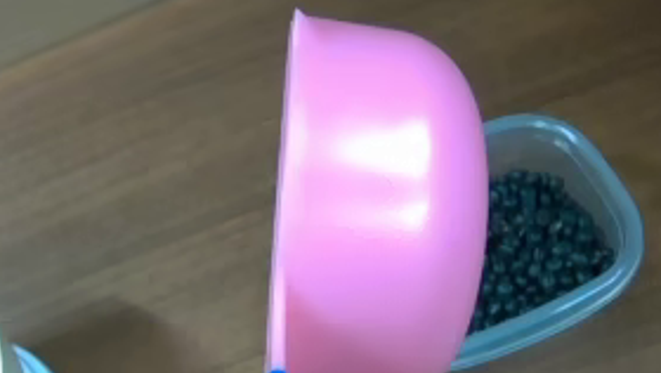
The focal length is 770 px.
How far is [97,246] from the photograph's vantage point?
524 millimetres

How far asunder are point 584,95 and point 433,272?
17.32 inches

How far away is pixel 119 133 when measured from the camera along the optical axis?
57.5cm

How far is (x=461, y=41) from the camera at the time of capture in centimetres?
56.1

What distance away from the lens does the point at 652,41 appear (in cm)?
52.9

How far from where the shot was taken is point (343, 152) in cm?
10.9

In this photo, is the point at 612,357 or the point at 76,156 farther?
the point at 76,156

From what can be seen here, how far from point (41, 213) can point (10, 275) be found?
50 millimetres

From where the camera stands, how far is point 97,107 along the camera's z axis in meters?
0.595

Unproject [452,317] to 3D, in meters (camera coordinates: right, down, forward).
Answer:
(0.018, 0.019, 0.113)

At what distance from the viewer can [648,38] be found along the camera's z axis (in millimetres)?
531

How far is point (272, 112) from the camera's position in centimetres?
55.8

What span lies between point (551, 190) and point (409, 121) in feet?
1.124

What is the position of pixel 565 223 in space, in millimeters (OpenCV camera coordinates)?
(125, 20, 416)

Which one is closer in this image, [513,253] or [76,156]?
[513,253]

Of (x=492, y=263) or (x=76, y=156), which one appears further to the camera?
(x=76, y=156)

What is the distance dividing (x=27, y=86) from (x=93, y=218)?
0.519 feet

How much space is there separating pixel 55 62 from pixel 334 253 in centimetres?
58.3

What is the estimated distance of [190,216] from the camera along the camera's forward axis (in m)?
0.524

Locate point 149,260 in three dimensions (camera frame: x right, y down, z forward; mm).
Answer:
(-122, 50, 511)
